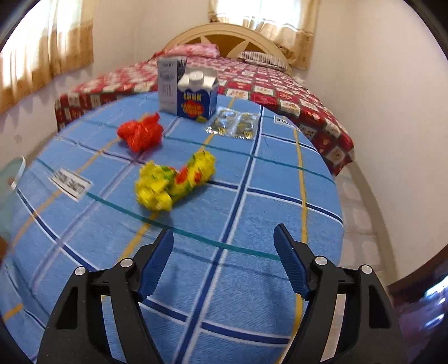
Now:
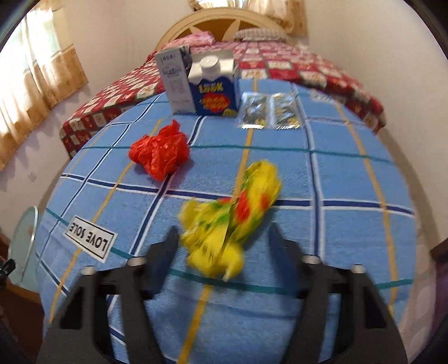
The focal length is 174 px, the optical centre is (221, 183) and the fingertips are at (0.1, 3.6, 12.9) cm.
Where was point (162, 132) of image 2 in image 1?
[146, 119]
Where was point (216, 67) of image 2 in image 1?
[200, 81]
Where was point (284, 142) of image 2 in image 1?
[234, 146]
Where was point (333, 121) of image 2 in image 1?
[284, 140]
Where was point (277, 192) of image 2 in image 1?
[211, 173]
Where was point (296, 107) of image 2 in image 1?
[257, 125]
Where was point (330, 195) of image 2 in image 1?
[256, 186]
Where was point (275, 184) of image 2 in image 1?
[210, 167]
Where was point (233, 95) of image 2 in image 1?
[208, 107]
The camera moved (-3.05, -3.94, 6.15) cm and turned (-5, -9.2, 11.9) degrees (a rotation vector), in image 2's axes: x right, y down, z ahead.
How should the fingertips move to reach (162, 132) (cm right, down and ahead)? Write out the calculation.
In image 1: (146, 119)
Lens distortion: too large to triangulate
Estimated depth ≈ 18.8 cm
Right of the camera ≈ -6.9 cm
Down from the camera ≈ -6.0 cm
Offset = (right, down, depth) - fingertips = (-6.9, -6.0, 18.8) - (0.1, 3.6, 12.9) = (-7.0, -9.6, 5.9) cm
Between the fingers? no
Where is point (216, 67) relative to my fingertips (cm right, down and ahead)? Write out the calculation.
In image 1: (200, 81)
Lens distortion: too large to triangulate
Estimated depth ≈ 21.6 cm
Right of the camera ≈ -0.8 cm
Down from the camera ≈ -17.4 cm
Offset = (right, down, depth) - fingertips = (-0.8, -17.4, 21.6) - (0.1, 3.6, 12.9) = (-0.9, -21.0, 8.7) cm
Between the fingers? no
